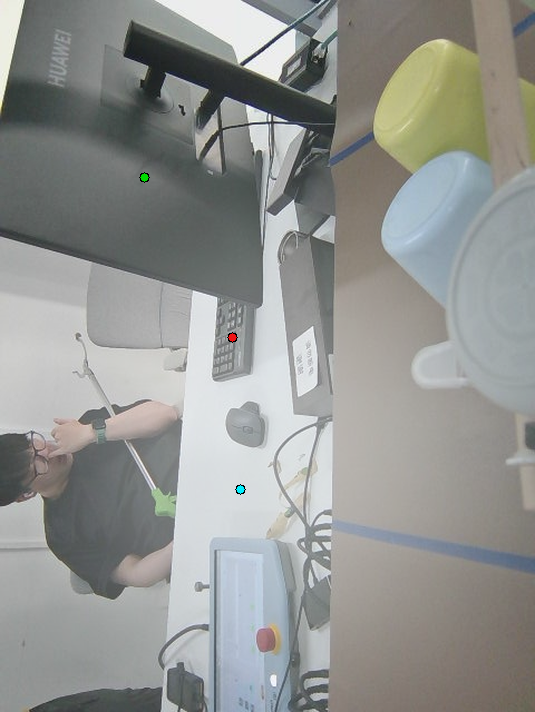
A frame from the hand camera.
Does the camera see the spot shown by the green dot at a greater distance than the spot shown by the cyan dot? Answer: No
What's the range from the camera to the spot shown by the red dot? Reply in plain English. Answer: The camera is 96.9cm from the spot shown by the red dot.
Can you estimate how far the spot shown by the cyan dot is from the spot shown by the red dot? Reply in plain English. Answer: About 27.6cm.
